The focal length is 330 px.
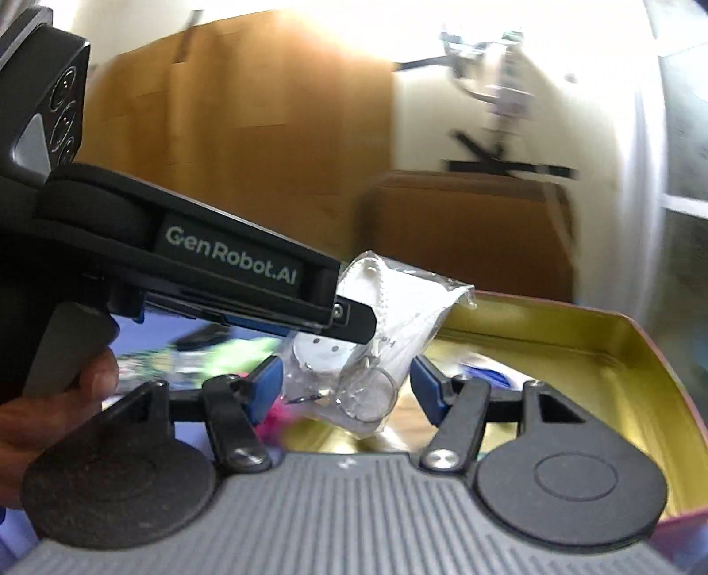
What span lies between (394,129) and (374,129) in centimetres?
3.3

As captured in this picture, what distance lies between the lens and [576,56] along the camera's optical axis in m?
0.382

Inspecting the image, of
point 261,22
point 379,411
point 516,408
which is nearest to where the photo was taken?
point 516,408

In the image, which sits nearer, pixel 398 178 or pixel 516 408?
pixel 516 408

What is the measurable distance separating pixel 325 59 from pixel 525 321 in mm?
513

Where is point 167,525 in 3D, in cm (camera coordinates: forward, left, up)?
(3.5, 2.7, -3.7)

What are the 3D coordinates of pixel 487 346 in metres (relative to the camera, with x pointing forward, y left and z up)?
(0.378, -0.181, -0.080)

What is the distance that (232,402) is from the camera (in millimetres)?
79

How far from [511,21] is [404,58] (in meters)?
0.227

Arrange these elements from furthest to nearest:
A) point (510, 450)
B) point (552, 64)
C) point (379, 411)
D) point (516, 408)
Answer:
point (552, 64)
point (379, 411)
point (516, 408)
point (510, 450)

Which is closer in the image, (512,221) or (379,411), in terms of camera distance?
(379,411)

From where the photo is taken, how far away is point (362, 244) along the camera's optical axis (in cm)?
54.1

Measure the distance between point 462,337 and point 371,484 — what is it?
15.21 inches

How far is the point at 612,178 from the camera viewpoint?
1.426ft

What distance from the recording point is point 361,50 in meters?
0.454

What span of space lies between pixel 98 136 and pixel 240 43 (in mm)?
408

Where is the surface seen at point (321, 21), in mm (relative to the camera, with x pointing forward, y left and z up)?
(446, 37, 458)

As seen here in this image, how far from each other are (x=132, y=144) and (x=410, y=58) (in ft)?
1.910

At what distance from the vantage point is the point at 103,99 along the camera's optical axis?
539 mm

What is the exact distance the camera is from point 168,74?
20.05 inches

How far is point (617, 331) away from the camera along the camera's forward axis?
0.314 m

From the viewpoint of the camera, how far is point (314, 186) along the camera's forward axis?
0.536 m

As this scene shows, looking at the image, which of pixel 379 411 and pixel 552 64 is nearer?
pixel 379 411
